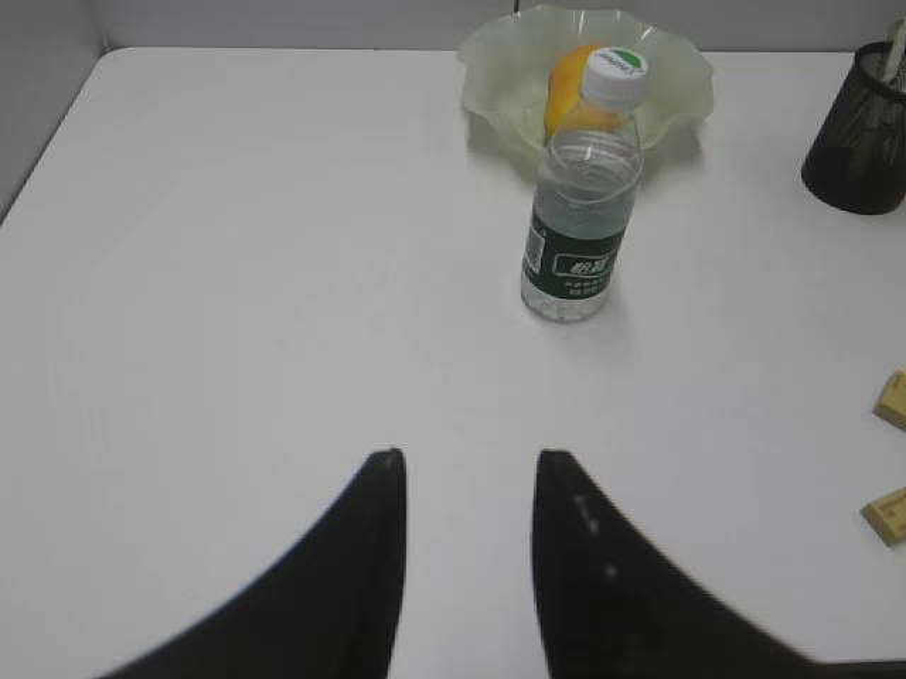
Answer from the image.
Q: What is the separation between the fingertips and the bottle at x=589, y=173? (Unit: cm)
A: 28.4 centimeters.
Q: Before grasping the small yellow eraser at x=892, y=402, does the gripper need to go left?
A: No.
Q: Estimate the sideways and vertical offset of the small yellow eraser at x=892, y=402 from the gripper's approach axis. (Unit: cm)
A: Right 24.9 centimeters, then down 11.7 centimeters.
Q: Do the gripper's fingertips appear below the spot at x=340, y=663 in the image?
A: No.
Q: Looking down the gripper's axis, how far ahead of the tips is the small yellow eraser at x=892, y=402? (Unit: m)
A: 0.262 meters.
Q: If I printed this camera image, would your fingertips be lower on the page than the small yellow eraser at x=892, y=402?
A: Yes.
